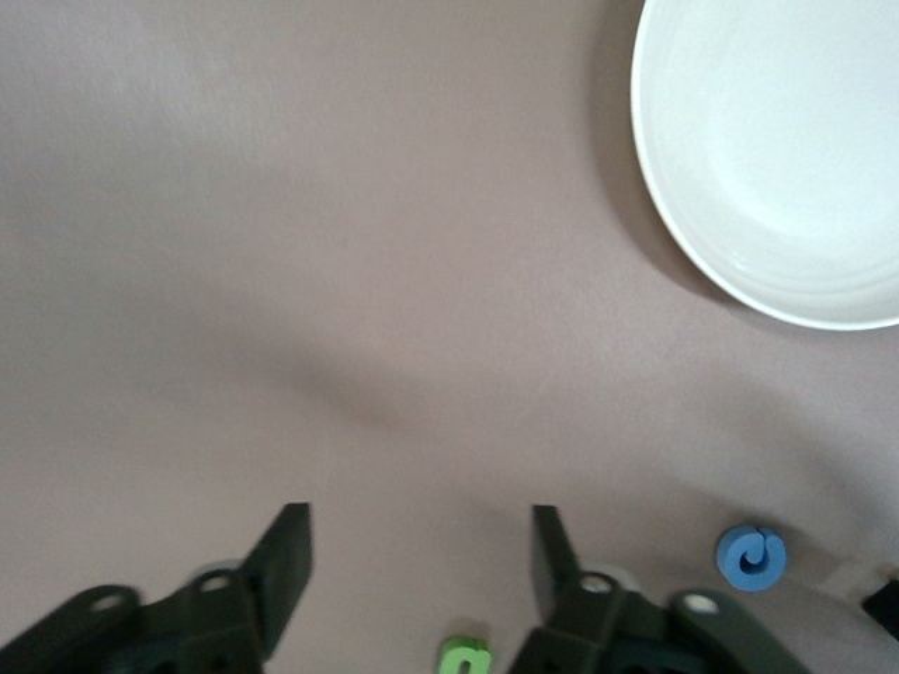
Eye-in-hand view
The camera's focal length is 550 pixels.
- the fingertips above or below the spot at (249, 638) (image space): above
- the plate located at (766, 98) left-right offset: right by 5.8 in
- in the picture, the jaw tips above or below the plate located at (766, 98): below
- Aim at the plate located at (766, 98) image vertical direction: up
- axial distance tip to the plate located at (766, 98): 3.4 in
